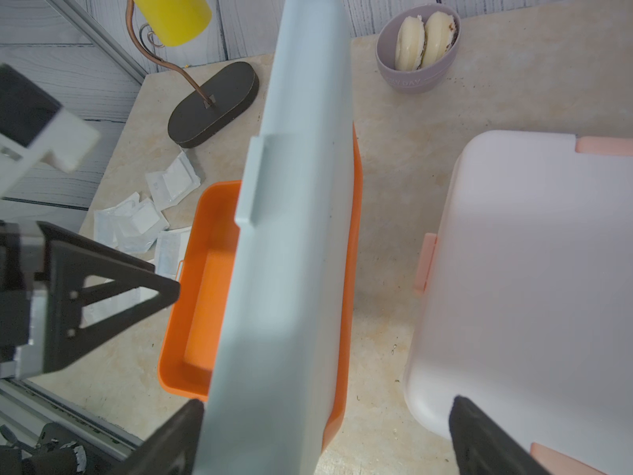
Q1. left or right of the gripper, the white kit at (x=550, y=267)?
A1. It's right for the white kit at (x=550, y=267).

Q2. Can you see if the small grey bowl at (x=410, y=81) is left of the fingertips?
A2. no

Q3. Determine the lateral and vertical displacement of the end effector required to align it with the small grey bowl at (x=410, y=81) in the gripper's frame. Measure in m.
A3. Move the gripper 0.110 meters right and 0.118 meters up.

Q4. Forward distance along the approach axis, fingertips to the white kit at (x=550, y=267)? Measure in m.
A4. The white kit at (x=550, y=267): 0.080 meters.

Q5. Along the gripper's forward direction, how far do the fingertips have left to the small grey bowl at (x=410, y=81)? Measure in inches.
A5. 14.6 inches from the fingertips.

